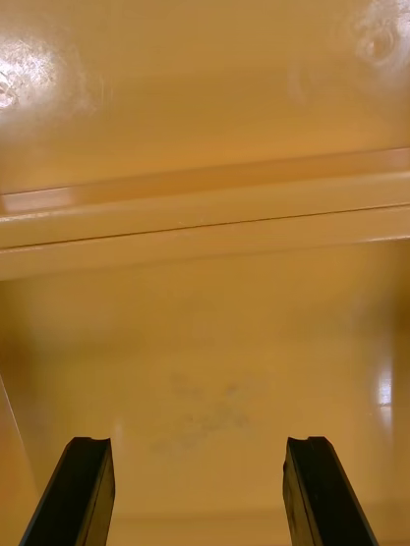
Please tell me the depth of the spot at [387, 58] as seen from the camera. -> 20.5 cm
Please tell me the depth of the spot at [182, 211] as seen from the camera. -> 17.0 cm
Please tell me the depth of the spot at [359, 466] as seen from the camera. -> 29.4 cm
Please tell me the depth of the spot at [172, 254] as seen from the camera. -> 17.6 cm
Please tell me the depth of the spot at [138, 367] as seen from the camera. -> 27.1 cm
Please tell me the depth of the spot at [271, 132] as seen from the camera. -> 21.8 cm
